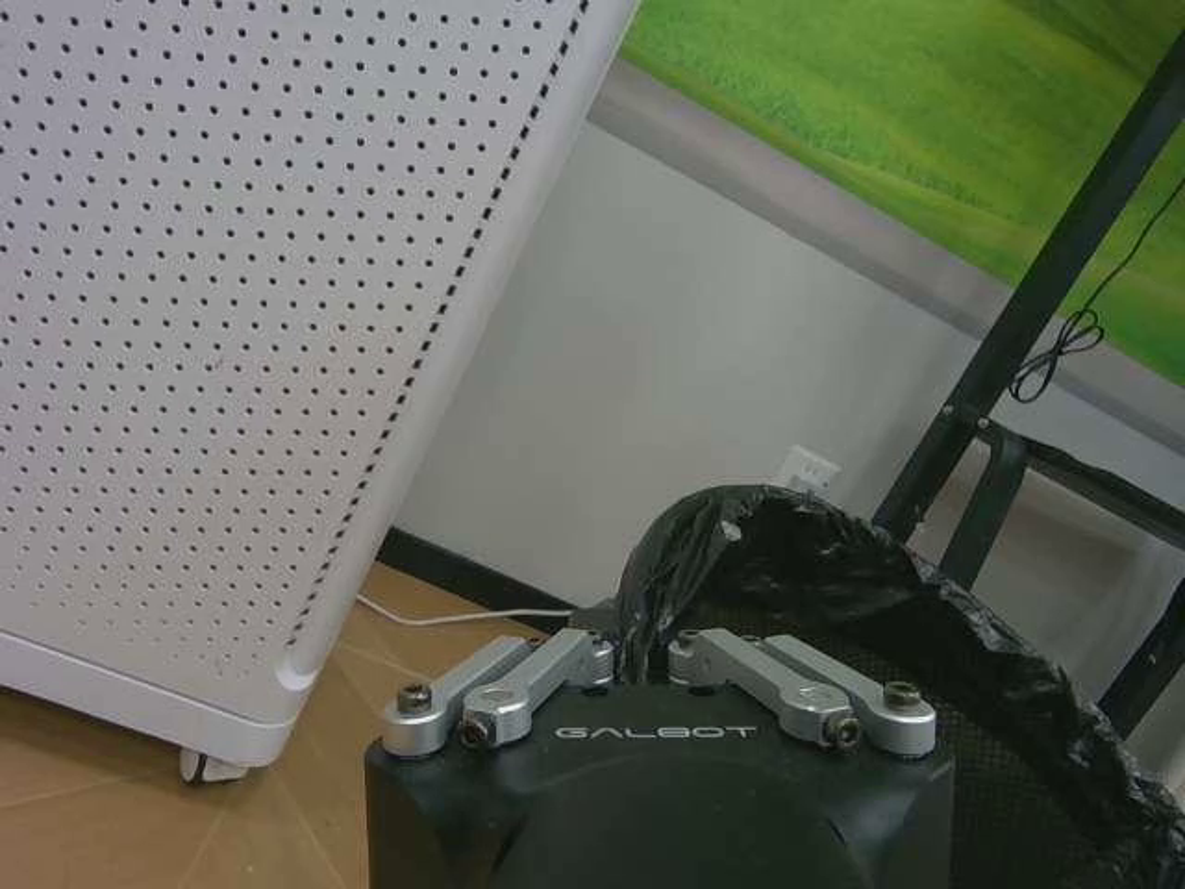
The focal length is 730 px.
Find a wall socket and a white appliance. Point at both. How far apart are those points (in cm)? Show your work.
Wall socket: at (808, 473), depth: about 109.6 cm
White appliance: at (269, 202), depth: about 46.2 cm
Offset in the image plane: about 55.9 cm
Depth offset = 109.6 - 46.2 = 63.4 cm
Distance = sqrt(offset in the image plane^2 + depth offset^2) = sqrt(55.9^2 + 63.4^2) = 84.5 cm
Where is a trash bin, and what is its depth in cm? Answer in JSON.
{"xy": [1056, 804], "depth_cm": 27.1}
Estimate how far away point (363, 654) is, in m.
0.874
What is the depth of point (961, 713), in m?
0.287
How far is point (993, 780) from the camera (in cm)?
28.2
